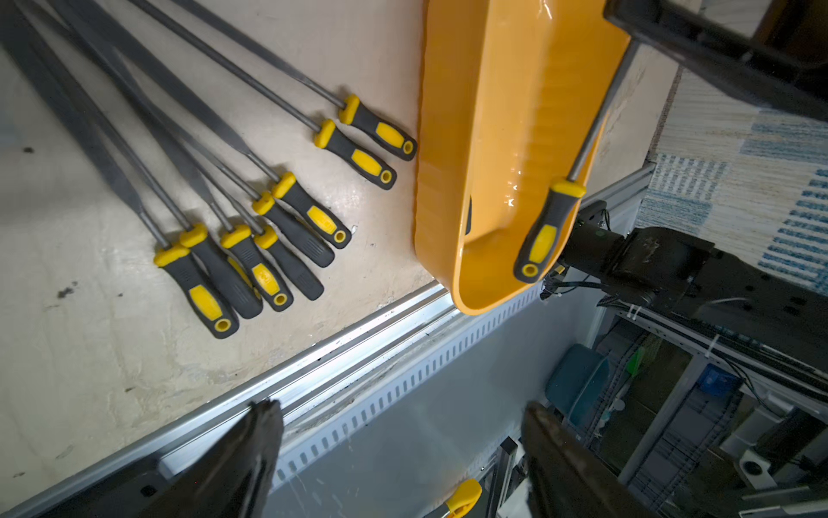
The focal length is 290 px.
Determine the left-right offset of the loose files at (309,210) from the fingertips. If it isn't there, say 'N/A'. Left 5.8 cm
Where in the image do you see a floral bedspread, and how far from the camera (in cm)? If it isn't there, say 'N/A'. N/A
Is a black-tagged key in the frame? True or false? False
